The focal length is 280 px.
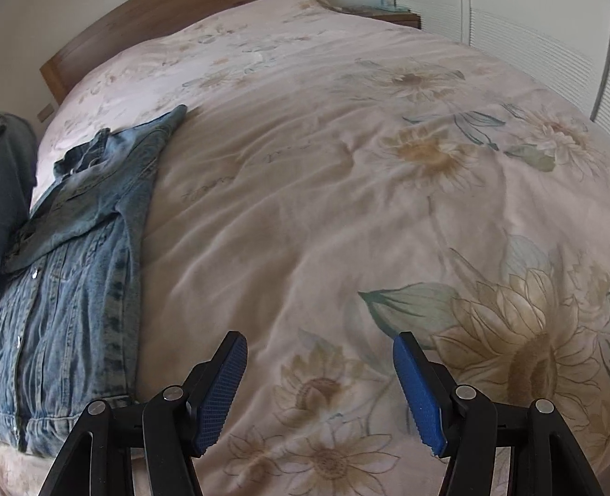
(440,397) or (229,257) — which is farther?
(229,257)

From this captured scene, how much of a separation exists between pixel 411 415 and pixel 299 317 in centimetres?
8.6

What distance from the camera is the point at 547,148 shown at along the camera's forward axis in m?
0.199

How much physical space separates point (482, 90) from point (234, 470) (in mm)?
457

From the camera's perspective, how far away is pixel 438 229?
0.173 metres

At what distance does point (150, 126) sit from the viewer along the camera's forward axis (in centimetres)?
39.1

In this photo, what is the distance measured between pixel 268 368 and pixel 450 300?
0.112 m

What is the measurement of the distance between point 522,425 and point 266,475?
4.85 inches

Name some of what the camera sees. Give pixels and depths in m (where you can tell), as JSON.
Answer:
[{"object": "jacket", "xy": [71, 306]}, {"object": "bedspread", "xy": [374, 204], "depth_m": 0.196}]

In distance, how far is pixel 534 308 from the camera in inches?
4.70

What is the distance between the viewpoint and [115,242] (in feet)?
0.790

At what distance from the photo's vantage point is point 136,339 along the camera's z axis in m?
0.168

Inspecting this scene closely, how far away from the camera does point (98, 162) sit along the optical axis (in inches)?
15.89

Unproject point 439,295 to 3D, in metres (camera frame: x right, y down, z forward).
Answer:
(0.077, 0.027, 0.148)

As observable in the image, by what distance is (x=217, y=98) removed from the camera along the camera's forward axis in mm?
399

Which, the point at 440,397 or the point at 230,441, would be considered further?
the point at 230,441

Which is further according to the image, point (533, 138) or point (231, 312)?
point (533, 138)

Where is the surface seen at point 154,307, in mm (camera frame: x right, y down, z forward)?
(-111, 42, 186)
